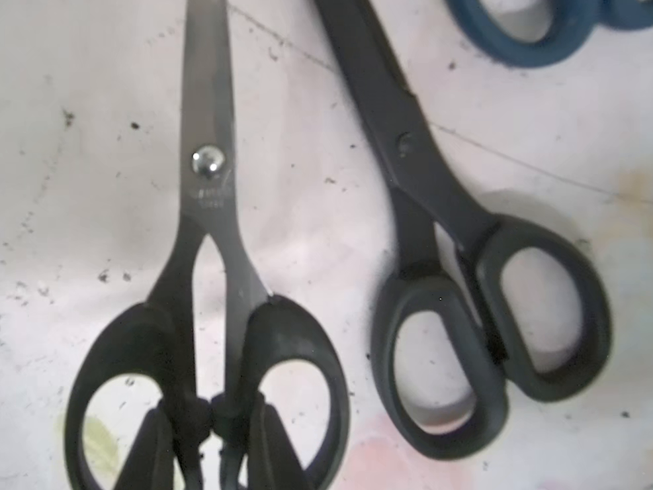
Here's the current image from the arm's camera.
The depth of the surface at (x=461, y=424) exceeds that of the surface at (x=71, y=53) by 8.0 centimeters.
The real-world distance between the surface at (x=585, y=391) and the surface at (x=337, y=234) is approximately 10.5 centimeters.
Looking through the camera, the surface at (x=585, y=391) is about 18.1 centimeters away.
